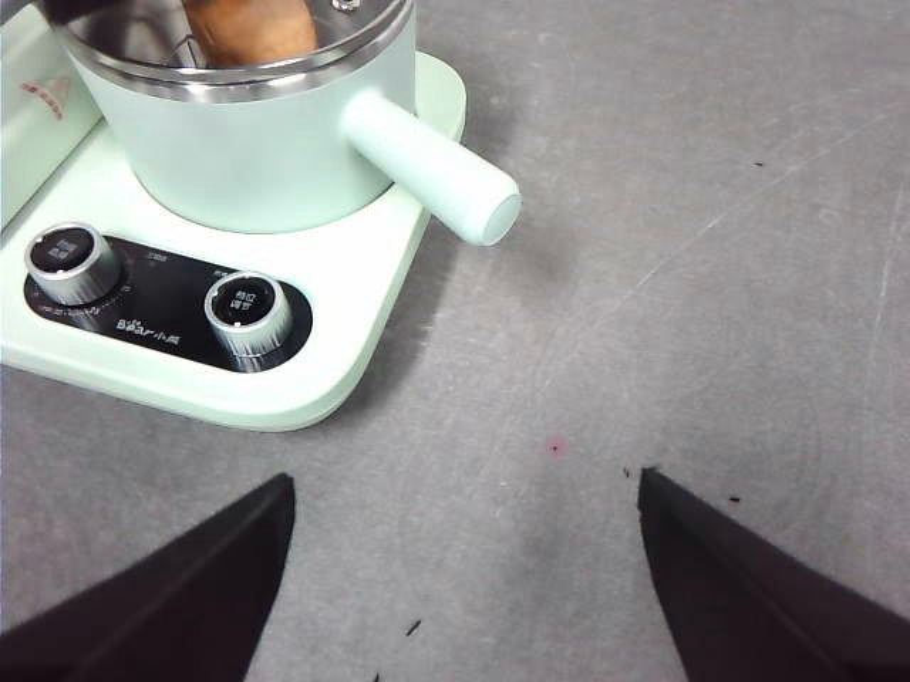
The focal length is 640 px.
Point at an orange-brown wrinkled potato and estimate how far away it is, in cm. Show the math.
Position in the image: (252, 26)
Opposite edges: (196, 34), (316, 34)
Span in the image = 316 - 196 = 120 px
Physical span ≈ 5.4 cm
Distance from the camera = focal length * physical span / span in the image = 640 * 5.4 / 120 = 28.8 cm
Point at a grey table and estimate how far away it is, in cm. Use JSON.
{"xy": [711, 284], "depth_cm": 38.5}
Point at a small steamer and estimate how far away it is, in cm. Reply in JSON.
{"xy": [255, 158], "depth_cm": 27.8}
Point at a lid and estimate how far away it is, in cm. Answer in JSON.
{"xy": [285, 64], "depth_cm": 24.8}
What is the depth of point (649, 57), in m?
0.499
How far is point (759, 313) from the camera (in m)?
0.375
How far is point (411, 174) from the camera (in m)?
0.268
